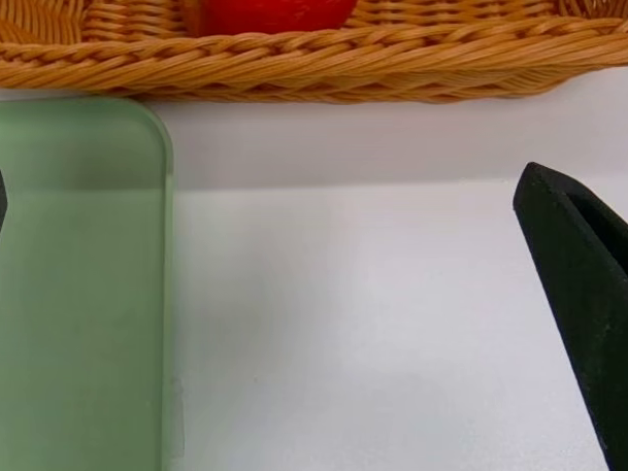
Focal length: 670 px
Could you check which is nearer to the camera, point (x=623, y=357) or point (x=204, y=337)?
Going with point (x=623, y=357).
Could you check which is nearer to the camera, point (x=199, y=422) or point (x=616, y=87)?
Going with point (x=199, y=422).
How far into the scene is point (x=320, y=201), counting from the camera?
It's about 304 mm away.
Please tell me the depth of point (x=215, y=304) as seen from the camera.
Maybe 287 mm.
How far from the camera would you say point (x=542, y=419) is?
Maybe 279 mm.
